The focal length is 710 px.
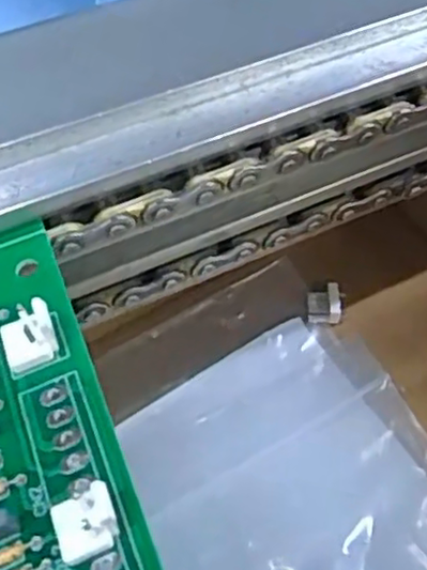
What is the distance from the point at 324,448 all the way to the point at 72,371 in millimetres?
112

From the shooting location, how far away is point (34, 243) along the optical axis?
5.35 inches

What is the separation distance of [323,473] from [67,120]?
13.0 centimetres

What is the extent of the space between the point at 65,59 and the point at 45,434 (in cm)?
7.3

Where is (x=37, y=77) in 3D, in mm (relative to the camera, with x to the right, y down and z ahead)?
(-35, -42, 140)

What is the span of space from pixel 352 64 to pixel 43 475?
99 mm

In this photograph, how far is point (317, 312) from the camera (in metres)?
0.23

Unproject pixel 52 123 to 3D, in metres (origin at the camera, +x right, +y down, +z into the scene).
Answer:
(-0.030, -0.031, 0.134)

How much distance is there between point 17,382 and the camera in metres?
0.12

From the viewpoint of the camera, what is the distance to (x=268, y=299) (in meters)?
0.23

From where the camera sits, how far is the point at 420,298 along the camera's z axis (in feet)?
0.76

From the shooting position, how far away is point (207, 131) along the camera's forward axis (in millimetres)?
140

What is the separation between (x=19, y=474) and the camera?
11.5 centimetres

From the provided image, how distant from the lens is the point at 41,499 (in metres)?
0.11

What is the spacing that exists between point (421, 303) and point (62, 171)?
138 millimetres

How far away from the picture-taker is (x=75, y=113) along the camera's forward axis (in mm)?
134

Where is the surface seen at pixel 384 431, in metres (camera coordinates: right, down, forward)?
(0.050, 0.042, 0.210)
